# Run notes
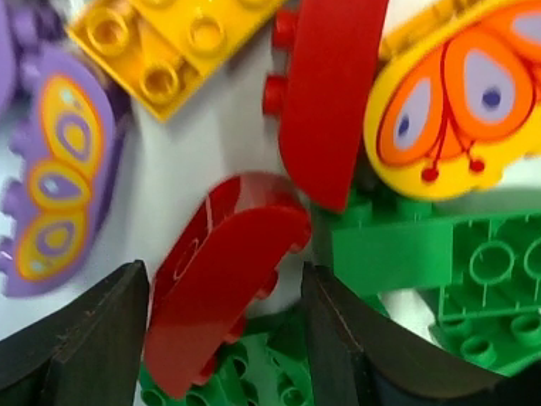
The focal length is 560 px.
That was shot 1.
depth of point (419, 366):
8 cm.
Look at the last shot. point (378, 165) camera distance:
14 cm.
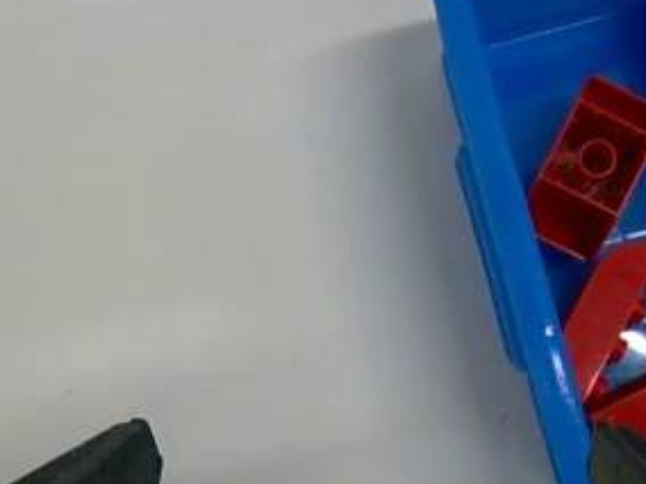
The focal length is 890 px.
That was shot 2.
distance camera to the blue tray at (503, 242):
27 cm.
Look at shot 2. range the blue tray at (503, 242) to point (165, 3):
19 cm.
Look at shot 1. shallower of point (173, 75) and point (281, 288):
Point (173, 75).
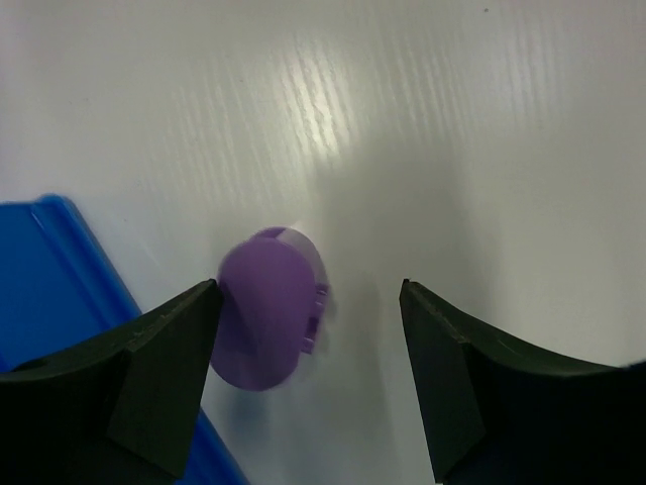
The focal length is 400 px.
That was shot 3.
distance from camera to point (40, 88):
17 cm.
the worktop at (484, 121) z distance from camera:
16 cm.
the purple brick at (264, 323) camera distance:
15 cm.
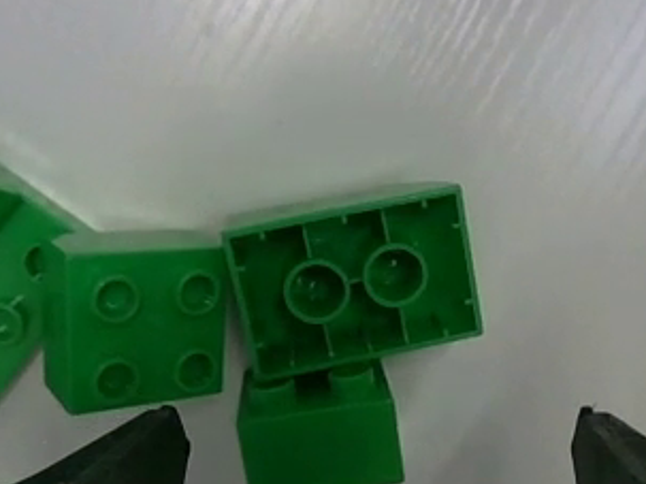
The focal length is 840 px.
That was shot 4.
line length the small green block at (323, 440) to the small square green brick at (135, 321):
4 cm.
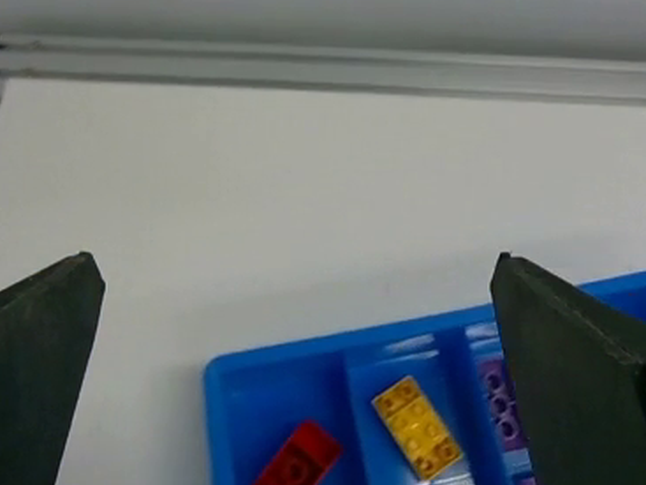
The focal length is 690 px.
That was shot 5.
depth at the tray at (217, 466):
42 cm.
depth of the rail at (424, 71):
61 cm.
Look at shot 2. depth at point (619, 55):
35 cm.
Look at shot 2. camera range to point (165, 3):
38 cm.
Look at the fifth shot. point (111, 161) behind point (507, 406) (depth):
9 cm.
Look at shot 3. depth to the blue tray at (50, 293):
16 cm.
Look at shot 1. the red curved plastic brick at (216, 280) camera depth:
14 cm.
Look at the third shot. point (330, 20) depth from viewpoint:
16 cm.
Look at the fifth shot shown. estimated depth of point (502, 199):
56 cm.
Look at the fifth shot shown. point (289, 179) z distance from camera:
57 cm.
